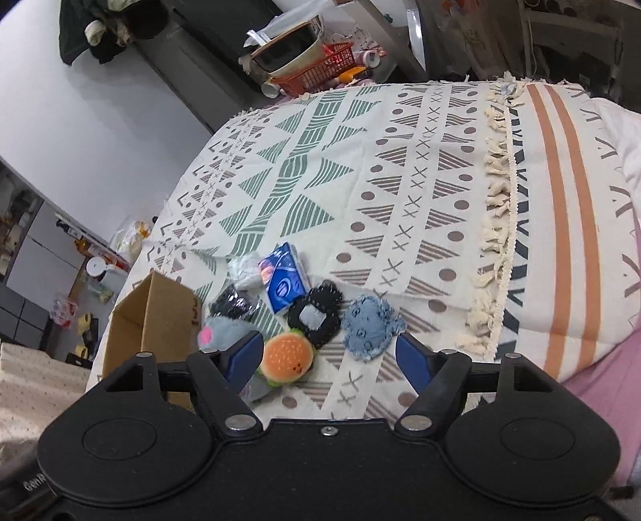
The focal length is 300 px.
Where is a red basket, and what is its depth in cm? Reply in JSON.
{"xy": [310, 80], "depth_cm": 57.9}
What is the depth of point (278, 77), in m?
0.577
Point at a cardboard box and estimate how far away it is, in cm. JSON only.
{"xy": [152, 319], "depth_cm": 32.5}
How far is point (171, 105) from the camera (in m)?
1.357
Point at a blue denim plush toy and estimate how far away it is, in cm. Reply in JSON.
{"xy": [370, 322], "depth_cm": 27.7}
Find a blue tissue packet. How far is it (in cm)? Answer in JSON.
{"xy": [285, 281], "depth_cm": 32.5}
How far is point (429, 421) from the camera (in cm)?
5.6
